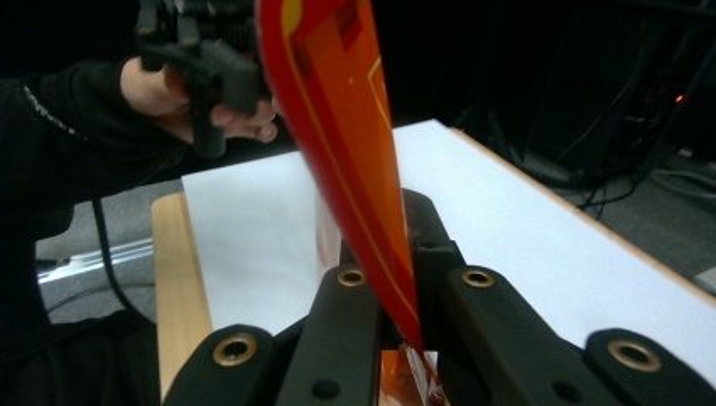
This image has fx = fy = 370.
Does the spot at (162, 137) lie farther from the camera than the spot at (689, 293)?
No
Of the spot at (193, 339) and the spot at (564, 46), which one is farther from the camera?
The spot at (564, 46)
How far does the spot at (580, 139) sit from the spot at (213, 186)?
Approximately 145.2cm
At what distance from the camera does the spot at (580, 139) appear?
Approximately 146.9cm
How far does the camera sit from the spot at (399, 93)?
Approximately 148.4cm
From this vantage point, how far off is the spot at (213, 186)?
Approximately 57.7cm
